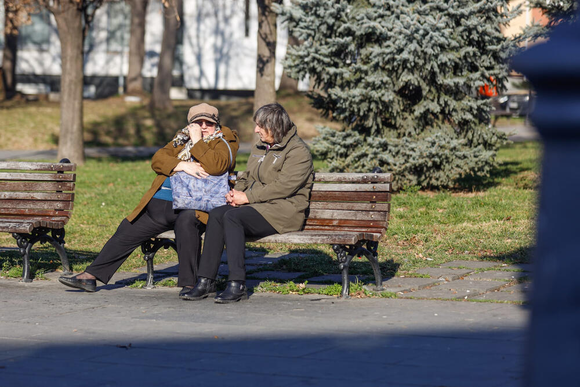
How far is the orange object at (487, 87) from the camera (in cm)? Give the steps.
Edges: (490, 76), (490, 97)
Physical size ≈ 32.3 cm
Apparent size = 97 − 76 = 21 px
Focal length ≈ 1540 px
Distance = focal length × physical size / apparent size = 1540 × 32.3 / 21 = 2368.7 cm
